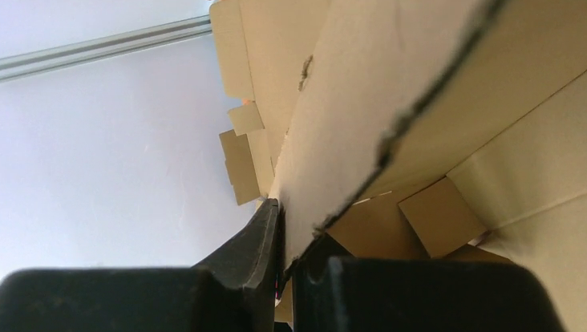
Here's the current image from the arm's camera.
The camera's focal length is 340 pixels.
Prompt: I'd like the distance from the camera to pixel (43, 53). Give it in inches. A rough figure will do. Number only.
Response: 25

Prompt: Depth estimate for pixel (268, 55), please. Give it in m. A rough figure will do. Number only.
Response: 0.53

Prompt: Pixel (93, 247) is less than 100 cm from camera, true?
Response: Yes.

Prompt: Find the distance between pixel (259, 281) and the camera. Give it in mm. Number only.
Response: 68

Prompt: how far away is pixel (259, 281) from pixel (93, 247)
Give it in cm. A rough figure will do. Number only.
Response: 71

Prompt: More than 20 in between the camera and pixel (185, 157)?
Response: Yes.

